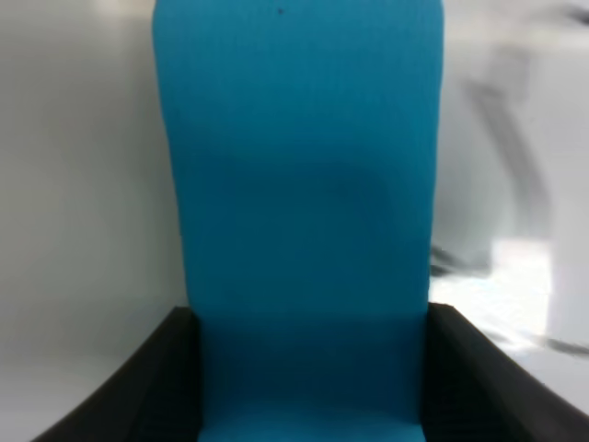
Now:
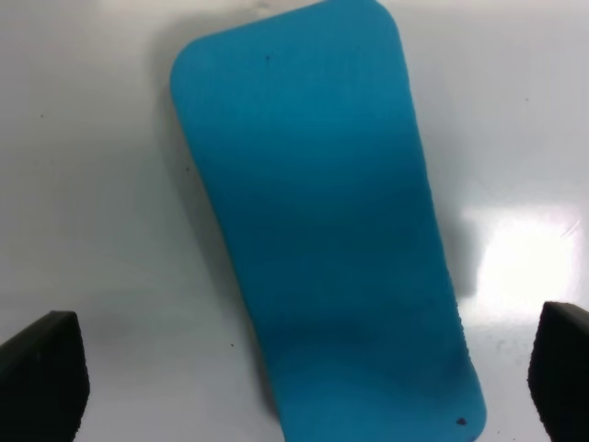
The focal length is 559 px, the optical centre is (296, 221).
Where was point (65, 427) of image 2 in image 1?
on the gripper
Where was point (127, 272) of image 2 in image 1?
out of view
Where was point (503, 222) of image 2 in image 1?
out of view
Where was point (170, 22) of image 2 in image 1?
out of view
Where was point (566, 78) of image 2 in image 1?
out of view
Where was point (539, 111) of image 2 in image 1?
out of view
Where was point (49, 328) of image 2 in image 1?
on the gripper
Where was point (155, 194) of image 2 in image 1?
out of view
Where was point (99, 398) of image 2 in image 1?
out of view
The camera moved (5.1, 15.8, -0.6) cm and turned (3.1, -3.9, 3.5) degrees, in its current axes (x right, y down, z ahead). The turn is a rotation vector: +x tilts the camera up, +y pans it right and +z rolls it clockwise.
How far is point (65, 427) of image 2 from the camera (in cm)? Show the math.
Same point in image 1: it moves with the camera, so can't triangulate
Depth by eye ≈ 11.0 cm
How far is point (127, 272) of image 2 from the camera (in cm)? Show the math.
Same point in image 1: out of view, so can't triangulate
Depth by eye ≈ 15.3 cm
